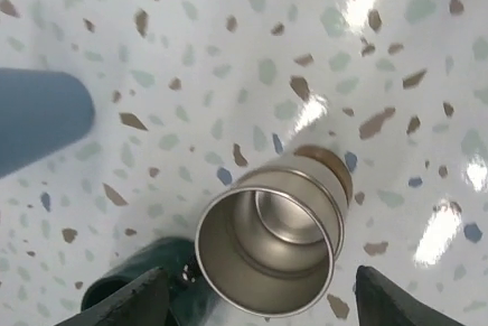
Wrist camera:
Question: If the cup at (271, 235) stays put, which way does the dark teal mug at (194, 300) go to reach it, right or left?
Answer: right

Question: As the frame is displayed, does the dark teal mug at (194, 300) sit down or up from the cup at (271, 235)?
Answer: down

